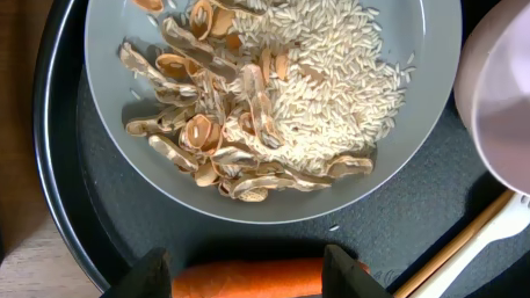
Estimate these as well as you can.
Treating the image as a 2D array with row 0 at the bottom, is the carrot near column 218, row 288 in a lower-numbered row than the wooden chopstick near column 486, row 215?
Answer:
yes
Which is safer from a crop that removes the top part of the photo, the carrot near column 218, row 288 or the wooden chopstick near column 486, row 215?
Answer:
the carrot
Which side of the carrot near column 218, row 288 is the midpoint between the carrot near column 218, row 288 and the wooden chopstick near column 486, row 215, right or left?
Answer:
right
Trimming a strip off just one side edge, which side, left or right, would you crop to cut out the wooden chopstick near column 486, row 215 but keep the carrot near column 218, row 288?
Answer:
right
